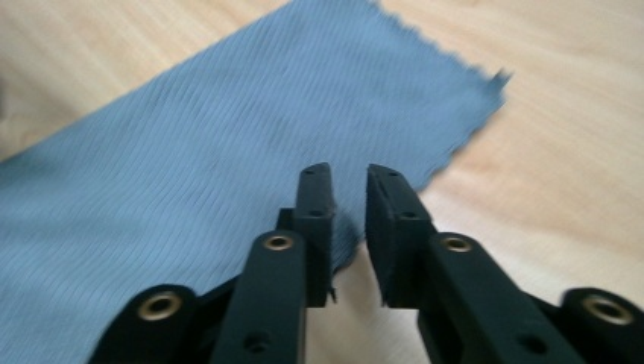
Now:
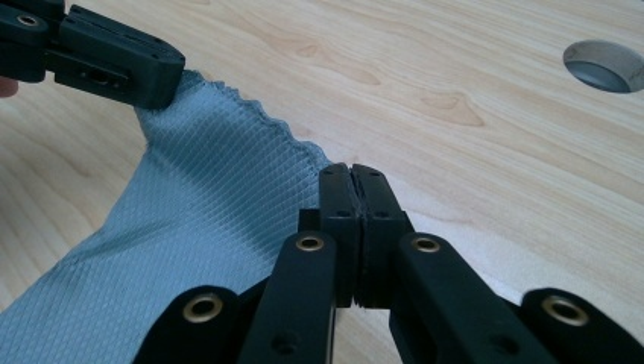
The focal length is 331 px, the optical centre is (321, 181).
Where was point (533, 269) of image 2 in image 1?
out of view
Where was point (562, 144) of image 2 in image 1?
out of view
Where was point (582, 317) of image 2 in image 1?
on the gripper
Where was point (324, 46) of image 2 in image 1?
out of view
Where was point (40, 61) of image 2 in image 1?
moved
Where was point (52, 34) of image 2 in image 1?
moved
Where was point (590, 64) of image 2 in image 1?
out of view
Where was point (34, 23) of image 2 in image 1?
moved
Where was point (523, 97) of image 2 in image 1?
out of view
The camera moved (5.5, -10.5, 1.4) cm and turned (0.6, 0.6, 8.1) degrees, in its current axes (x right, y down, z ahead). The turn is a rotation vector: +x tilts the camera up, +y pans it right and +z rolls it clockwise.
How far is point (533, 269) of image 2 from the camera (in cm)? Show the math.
Same point in image 1: out of view, so can't triangulate
Estimated depth ≈ 14.7 cm
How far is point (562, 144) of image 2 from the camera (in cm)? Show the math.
Same point in image 1: out of view, so can't triangulate
Estimated depth ≈ 18.1 cm
